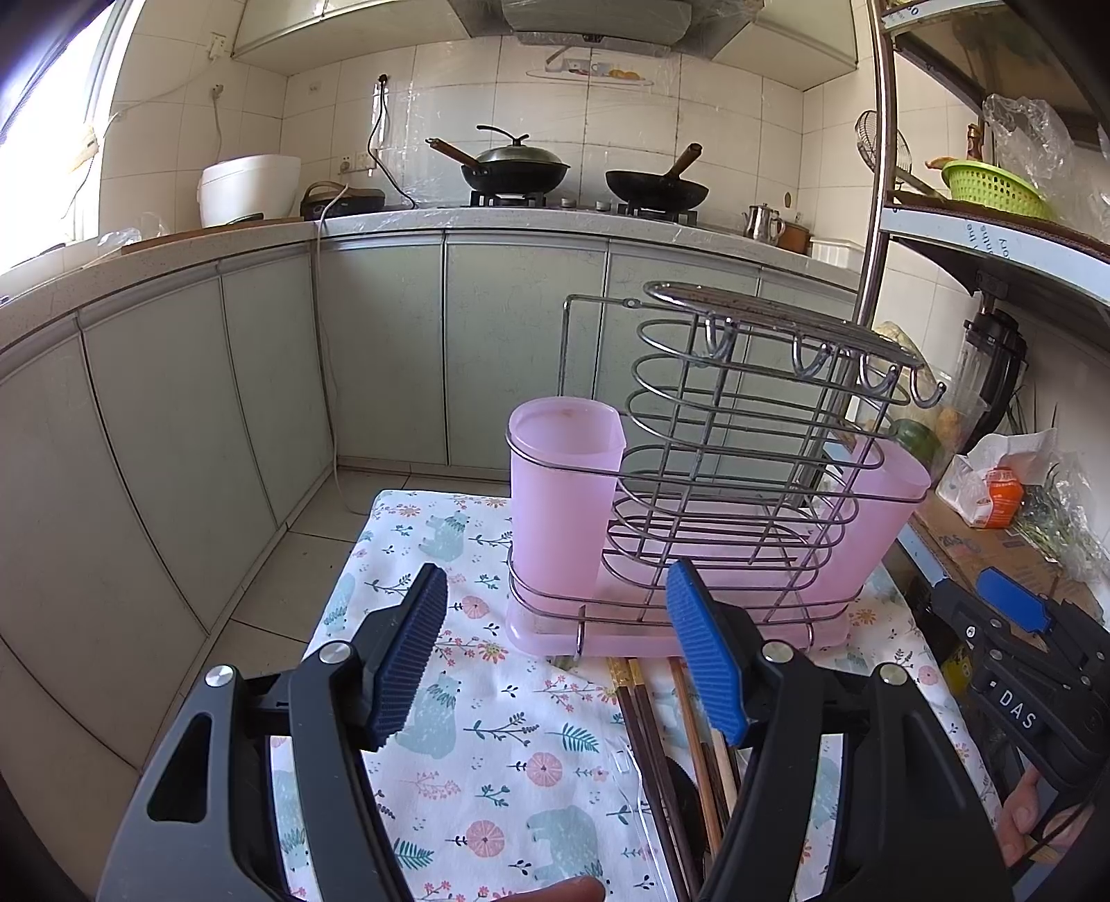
Query: At what distance from the camera does the pink cup near (560, 508) appear? Tell me briefly.
Result: Maybe 0.214 m.
Query: The floral cloth near (506, 784) is how far from the pink cup near (560, 508)? Tell me briefly.
Result: That's roughly 0.167 m.
Query: width check, the pink cup near (560, 508) vs 0.02 m: is it wider
Result: Yes
Query: Camera distance of the floral cloth? Tell me briefly.
Result: It's roughly 0.192 m from the lens.
